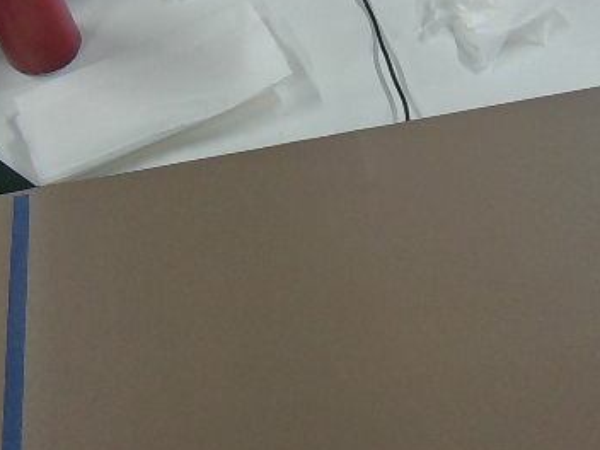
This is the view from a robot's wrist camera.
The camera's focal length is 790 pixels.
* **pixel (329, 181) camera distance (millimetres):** 481
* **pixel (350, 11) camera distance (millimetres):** 692
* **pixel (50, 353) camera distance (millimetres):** 443
